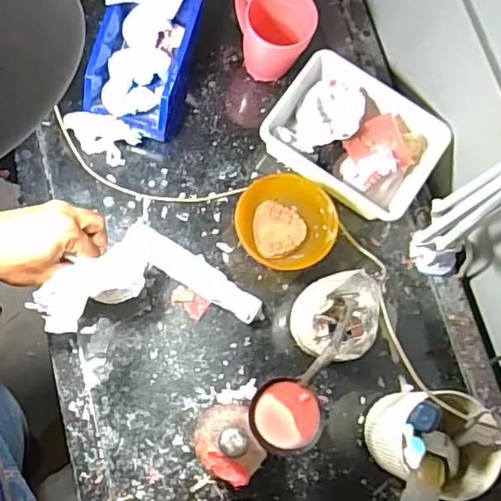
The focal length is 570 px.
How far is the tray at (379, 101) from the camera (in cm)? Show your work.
Edge pixels: (284, 92), (424, 185)
Actual size ~ 20.4 cm
Apparent size = sqrt((424 - 284)**2 + (185 - 92)**2) = 168 px
Distance from the camera = focal length * actual size / apparent size = 570 * 20.4 / 168 = 69.2 cm
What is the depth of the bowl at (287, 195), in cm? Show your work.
Edge pixels: (233, 221), (339, 221)
Actual size ~ 12.2 cm
Apparent size = 339 - 233 = 106 px
Distance from the camera = focal length * actual size / apparent size = 570 * 12.2 / 106 = 65.6 cm
